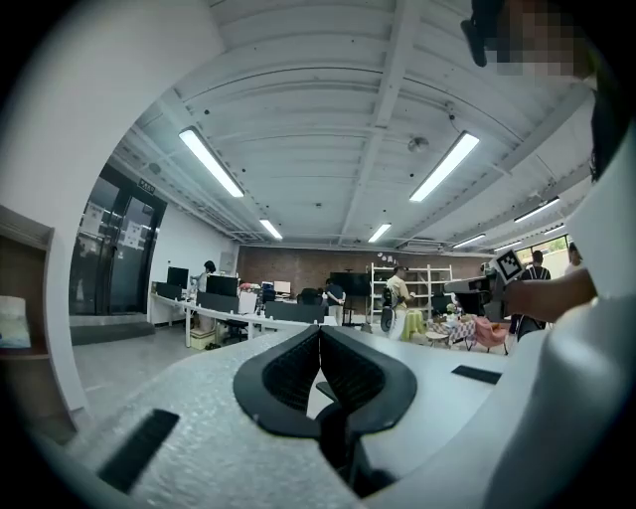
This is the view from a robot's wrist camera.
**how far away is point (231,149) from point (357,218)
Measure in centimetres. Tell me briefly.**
The vector from point (357,218) to point (231,149) has a length of 286.4 cm.

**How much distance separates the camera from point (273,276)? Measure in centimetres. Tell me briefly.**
In camera coordinates, point (273,276) has a depth of 478.9 cm.

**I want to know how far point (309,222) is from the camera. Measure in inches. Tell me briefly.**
The distance between the lens and point (309,222) is 153.0 in.

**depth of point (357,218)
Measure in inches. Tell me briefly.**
The depth of point (357,218) is 137.2 in.

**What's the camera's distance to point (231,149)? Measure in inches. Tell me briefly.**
The estimated depth of point (231,149) from the camera is 63.1 in.

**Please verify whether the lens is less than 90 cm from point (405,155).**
No.

